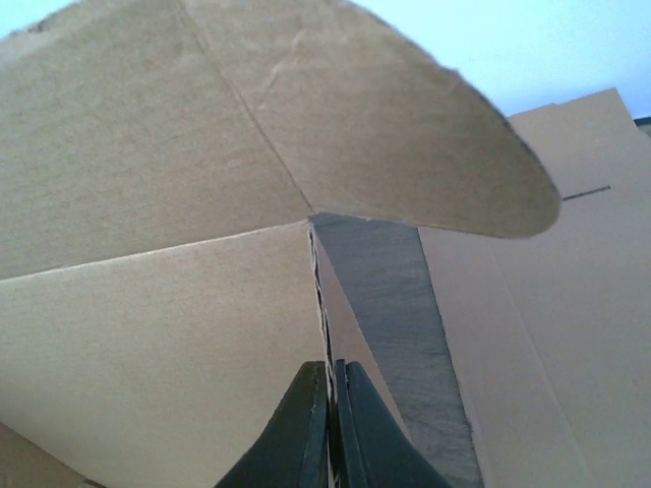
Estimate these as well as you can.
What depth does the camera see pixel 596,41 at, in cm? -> Roughly 39.3 cm from the viewpoint.
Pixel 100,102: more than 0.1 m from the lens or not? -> No.
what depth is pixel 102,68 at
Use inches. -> 2.7 in, roughly.
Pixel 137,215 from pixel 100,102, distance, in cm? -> That's roughly 3.6 cm.
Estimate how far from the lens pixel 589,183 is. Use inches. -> Pixel 589,183 sits about 14.8 in away.
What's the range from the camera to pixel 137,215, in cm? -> Roughly 10.4 cm.
